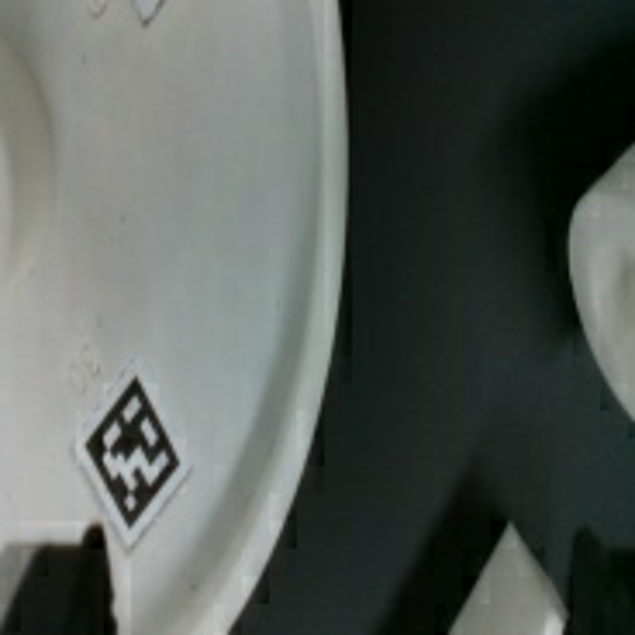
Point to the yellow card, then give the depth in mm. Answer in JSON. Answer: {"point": null, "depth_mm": null}
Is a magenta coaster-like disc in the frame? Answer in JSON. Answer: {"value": false}
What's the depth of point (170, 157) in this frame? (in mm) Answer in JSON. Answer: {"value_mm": 150}
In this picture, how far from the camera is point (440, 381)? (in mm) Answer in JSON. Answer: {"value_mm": 173}
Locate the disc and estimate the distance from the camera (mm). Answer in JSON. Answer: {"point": [153, 295], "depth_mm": 155}
